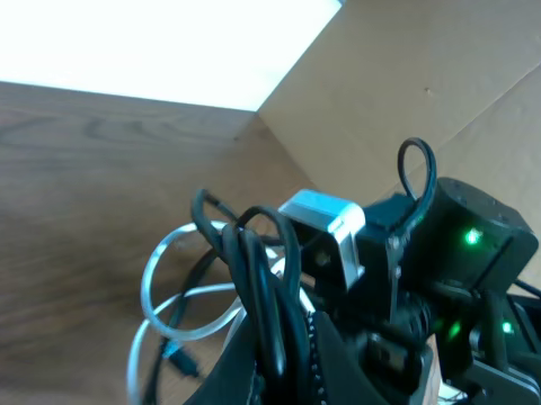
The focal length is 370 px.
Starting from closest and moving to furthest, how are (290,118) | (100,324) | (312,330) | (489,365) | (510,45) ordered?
(312,330), (489,365), (100,324), (510,45), (290,118)

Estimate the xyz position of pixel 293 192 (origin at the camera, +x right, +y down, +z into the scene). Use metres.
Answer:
(0.057, -0.023, 0.881)

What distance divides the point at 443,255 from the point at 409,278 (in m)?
0.03

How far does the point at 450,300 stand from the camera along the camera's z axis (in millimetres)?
227

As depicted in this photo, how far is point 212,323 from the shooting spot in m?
0.46

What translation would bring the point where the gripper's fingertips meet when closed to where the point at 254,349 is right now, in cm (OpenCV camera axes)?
(-0.7, -0.5, -2.2)

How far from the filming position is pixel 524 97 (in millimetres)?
718

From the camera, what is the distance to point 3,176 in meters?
0.42

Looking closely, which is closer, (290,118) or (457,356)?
(457,356)

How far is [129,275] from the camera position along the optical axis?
0.44 m

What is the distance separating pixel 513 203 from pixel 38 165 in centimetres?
86.4

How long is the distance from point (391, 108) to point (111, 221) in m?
0.67

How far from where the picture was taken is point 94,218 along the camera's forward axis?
461mm

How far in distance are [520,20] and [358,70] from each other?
0.34 m

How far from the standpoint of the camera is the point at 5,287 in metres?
0.35

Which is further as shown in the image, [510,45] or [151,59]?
[510,45]

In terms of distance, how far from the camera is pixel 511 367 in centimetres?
22.6

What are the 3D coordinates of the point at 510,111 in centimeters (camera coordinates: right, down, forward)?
(50.1, -19.0, 73.6)

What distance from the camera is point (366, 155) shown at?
902mm

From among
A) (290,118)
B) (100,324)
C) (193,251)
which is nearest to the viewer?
(100,324)

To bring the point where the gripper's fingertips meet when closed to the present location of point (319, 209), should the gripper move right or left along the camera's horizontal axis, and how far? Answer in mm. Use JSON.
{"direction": "right", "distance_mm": 20}

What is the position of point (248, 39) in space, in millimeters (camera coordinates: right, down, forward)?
(-45, -340, 765)

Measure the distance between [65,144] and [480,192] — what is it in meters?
0.50

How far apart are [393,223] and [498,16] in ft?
2.55

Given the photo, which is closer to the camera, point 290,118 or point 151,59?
point 151,59

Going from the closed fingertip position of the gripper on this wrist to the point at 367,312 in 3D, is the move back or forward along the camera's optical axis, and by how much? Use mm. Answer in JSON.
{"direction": "forward", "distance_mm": 98}

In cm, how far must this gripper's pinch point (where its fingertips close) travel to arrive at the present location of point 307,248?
8.7
